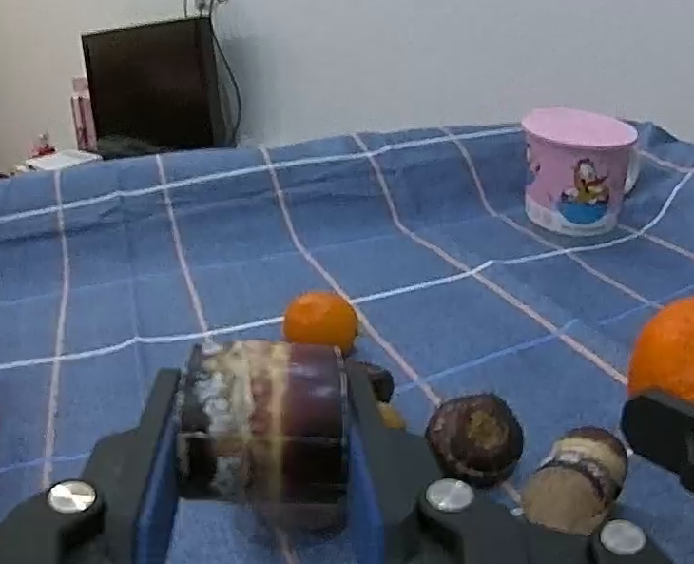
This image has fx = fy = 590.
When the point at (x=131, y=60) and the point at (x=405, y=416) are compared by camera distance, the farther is the point at (x=131, y=60).
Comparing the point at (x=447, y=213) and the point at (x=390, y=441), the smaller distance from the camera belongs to the point at (x=390, y=441).
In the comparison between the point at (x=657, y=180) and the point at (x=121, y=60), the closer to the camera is the point at (x=657, y=180).
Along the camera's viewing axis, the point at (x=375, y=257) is 43 centimetres out.
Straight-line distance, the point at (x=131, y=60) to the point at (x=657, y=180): 178 centimetres.
